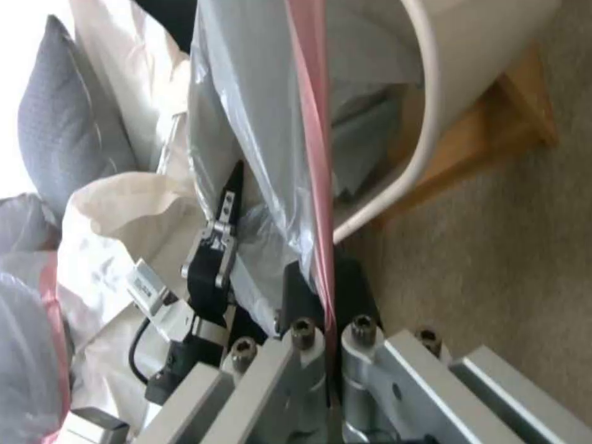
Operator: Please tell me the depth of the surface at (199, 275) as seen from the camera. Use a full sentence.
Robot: The distance from the camera to the surface at (199, 275) is 9.8 in.
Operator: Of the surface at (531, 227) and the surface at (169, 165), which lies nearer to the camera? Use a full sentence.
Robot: Between the surface at (531, 227) and the surface at (169, 165), the one that comes first in depth is the surface at (531, 227).
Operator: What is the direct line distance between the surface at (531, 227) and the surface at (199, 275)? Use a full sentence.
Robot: A straight line from the surface at (531, 227) to the surface at (199, 275) would be 20.5 in long.
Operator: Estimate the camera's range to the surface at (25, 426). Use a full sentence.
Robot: The surface at (25, 426) sits 16.3 in from the camera.
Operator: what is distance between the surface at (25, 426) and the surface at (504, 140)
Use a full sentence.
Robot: Measured in 3D, the distance from the surface at (25, 426) to the surface at (504, 140) is 31.5 in.
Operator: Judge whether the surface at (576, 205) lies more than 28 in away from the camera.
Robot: no
